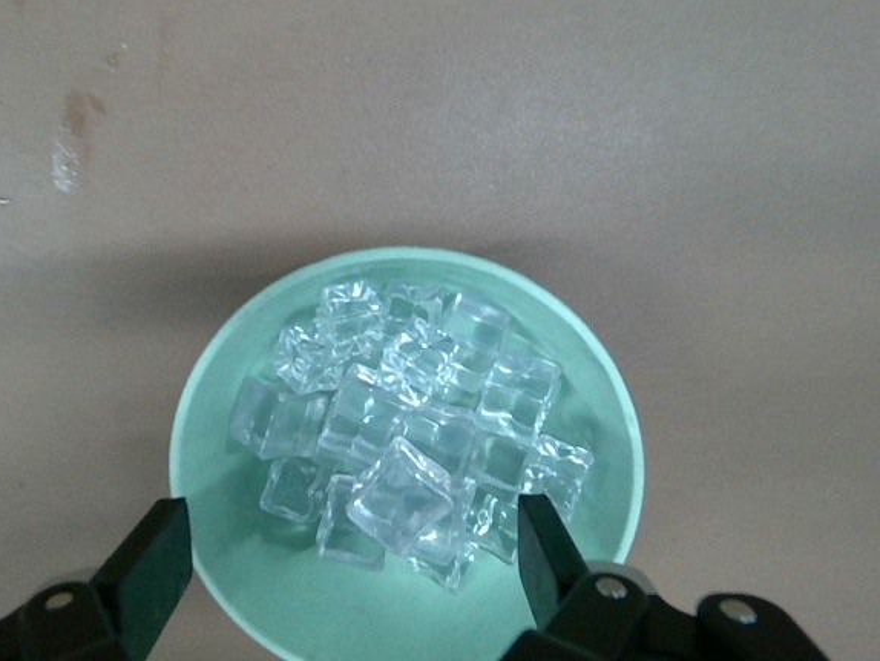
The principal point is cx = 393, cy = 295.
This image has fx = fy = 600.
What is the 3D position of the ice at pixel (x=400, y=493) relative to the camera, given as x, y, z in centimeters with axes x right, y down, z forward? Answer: (0.3, 6.6, 19.9)
